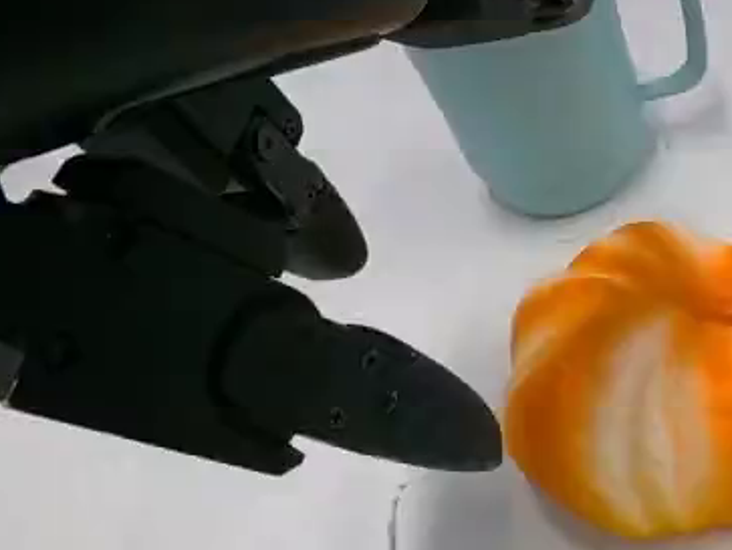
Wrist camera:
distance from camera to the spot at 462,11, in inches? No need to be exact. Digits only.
5
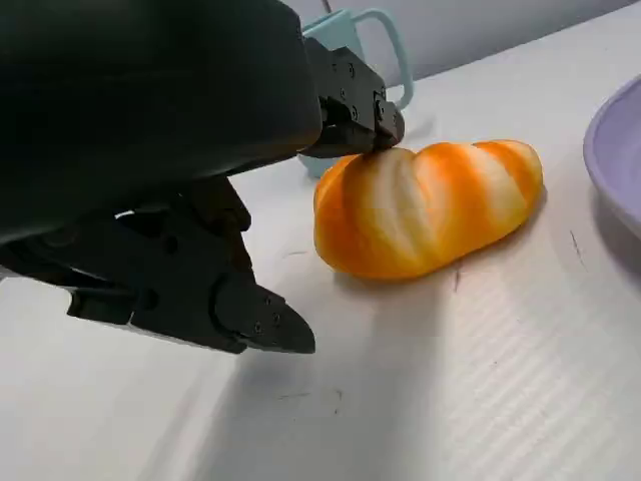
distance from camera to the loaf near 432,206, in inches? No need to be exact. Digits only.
6
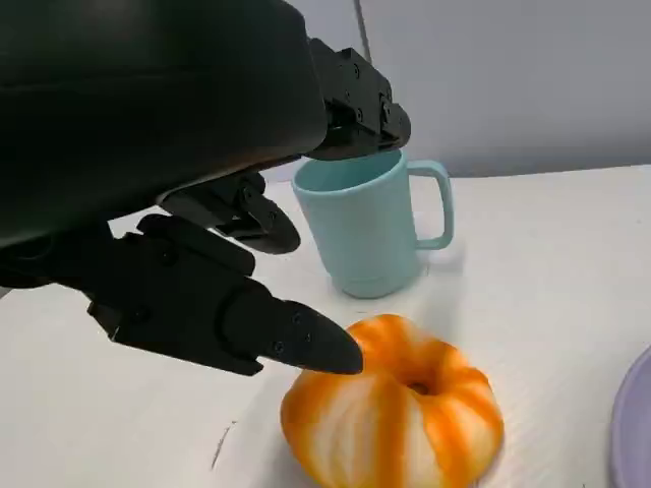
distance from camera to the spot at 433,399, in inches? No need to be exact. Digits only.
7
